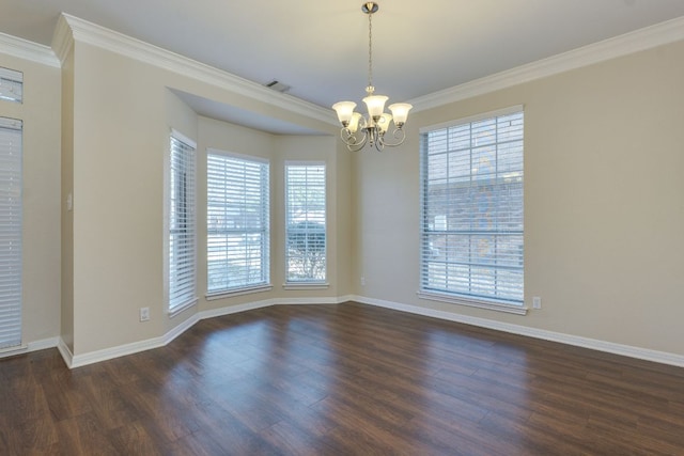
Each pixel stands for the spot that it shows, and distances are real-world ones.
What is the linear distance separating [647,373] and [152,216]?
15.2 feet

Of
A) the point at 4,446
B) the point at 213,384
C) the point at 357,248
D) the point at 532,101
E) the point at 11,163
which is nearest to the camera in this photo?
the point at 4,446

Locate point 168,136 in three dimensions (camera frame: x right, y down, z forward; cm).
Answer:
(-182, -97, 355)

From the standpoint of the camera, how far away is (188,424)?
2096mm

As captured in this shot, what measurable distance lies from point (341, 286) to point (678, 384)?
386cm

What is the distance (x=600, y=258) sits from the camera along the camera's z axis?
3316 mm

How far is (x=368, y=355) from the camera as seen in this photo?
323 centimetres

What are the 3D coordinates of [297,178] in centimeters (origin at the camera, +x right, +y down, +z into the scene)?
(-70, -78, 535)

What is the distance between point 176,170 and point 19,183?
1360 millimetres

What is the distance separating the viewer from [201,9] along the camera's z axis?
8.92 ft

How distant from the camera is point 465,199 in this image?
427 cm

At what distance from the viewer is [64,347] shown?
10.5 feet

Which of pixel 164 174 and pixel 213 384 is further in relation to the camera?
pixel 164 174

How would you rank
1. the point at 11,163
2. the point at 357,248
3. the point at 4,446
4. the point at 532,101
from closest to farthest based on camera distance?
the point at 4,446
the point at 11,163
the point at 532,101
the point at 357,248

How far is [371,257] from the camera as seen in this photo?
530cm

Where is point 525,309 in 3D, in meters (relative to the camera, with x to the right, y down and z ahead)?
(2.04, 0.91, 3.77)

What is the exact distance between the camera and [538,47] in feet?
10.8

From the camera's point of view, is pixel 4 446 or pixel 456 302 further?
pixel 456 302

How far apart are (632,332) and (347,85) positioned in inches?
154

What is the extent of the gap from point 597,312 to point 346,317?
2.76 metres

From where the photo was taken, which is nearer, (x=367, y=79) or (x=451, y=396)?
(x=451, y=396)

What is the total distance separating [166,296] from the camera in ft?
11.6

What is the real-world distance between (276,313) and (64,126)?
10.4 feet
